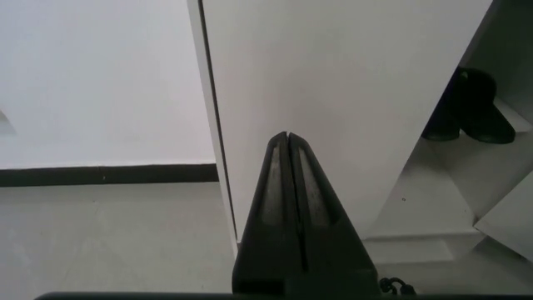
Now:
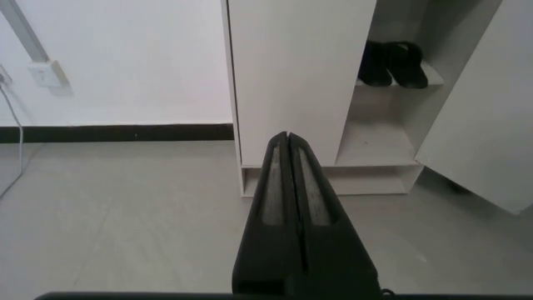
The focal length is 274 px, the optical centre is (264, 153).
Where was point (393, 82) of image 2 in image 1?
[460, 132]
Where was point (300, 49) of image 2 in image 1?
[325, 100]
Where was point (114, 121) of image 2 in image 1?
[72, 162]
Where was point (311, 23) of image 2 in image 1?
[349, 58]
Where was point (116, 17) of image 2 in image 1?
[53, 33]
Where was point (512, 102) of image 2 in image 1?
out of view
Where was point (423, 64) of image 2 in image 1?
[494, 98]
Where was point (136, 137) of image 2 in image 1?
[103, 179]
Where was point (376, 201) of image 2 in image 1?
[414, 274]
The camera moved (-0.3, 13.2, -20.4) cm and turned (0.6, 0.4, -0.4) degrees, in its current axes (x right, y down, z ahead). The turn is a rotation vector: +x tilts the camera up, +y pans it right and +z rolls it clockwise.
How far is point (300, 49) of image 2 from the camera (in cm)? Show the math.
Same point in image 1: (325, 100)
Lens distortion: small
Without the rotation = (325, 100) rotated by (-0.6, -0.4, 0.4) degrees = (323, 103)
Parallax in y = 103 − 49 = 54 px
Pixels from centre = 103 − 153 = -50 px
Depth = (focal length × move down − pixels from centre × move ahead) ÷ parallax = (274 × 13.2 − (-50) × (-20.4)) ÷ 54 = (3616.8 − 1020) ÷ 54 = 2596.8 ÷ 54 = 48.1 cm
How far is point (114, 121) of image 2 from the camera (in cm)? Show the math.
Same point in image 1: (72, 162)
Lens distortion: small
Without the rotation = (72, 162) rotated by (-0.6, -0.4, 0.4) degrees = (69, 164)
Parallax in x = 69 − 114 = -45 px
Pixels from centre = 69 − 264 = -195 px
Depth = (focal length × move right − pixels from centre × move ahead) ÷ parallax = (274 × (-0.3) − (-195) × (-20.4)) ÷ (-45) = (-82.2 − 3978) ÷ (-45) = -4060.2 ÷ (-45) = 90.2 cm
